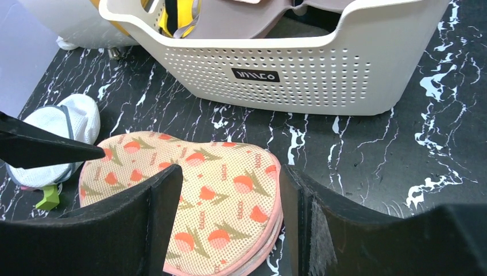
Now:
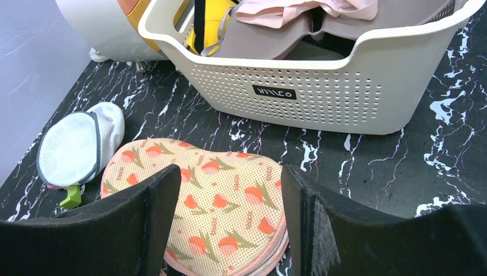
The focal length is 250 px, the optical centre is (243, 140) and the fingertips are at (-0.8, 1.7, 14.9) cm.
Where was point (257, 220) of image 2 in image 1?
[249, 209]
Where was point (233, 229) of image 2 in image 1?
[223, 221]
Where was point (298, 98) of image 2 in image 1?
[282, 80]
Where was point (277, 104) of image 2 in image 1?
[260, 88]
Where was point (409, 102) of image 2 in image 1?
[399, 80]
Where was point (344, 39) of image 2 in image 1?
[328, 12]
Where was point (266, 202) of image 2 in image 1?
[257, 190]
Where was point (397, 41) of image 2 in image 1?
[387, 10]
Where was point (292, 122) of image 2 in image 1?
[277, 106]
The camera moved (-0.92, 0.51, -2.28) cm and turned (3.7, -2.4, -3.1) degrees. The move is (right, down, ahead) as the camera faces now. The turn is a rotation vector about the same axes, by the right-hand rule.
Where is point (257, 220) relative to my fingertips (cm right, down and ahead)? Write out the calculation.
Match in image 1: (249, 209)
Lens distortion: small
Corrected for the turn = (249, 209) rotated by (-3.7, 2.4, 3.1) degrees = (255, 227)
Shift in y = 227 - 220 = 7 px, too small to triangulate
Depth ≈ 30.9 cm
Right of the camera = (x - centre x) · depth / focal length = (257 - 243) · 30.9 / 250 = 1.7 cm
Down from the camera = (y - centre y) · depth / focal length = (220 - 140) · 30.9 / 250 = 9.9 cm
From the fingertips = (right, down, depth) - fingertips = (1.7, 9.9, 30.9) - (-0.8, 1.7, 14.9) = (2.5, 8.2, 16.0) cm
If I closed now, would that point be between the fingertips? no
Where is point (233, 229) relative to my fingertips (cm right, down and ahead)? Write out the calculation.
Match in image 1: (223, 221)
Lens distortion: small
Corrected for the turn = (223, 221) rotated by (-3.7, 2.4, 3.1) degrees = (228, 238)
Shift in y = 238 - 229 = 9 px, too small to triangulate
Depth ≈ 31.3 cm
Right of the camera = (x - centre x) · depth / focal length = (233 - 243) · 31.3 / 250 = -1.3 cm
Down from the camera = (y - centre y) · depth / focal length = (229 - 140) · 31.3 / 250 = 11.1 cm
From the fingertips = (right, down, depth) - fingertips = (-1.3, 11.1, 31.3) - (-0.8, 1.7, 14.9) = (-0.5, 9.4, 16.4) cm
If I closed now, would that point be between the fingertips? no
